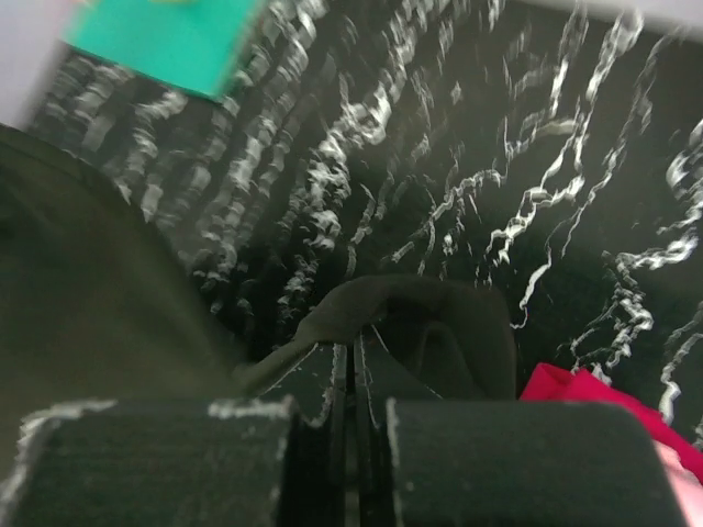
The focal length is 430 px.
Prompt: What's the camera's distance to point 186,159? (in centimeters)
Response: 54.9 centimeters

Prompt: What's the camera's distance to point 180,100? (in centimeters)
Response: 56.6 centimeters

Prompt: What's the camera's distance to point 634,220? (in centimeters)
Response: 39.8 centimeters

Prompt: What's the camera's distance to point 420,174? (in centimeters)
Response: 46.2 centimeters

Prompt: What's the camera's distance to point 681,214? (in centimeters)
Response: 38.8 centimeters

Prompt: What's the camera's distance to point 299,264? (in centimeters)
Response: 48.4 centimeters

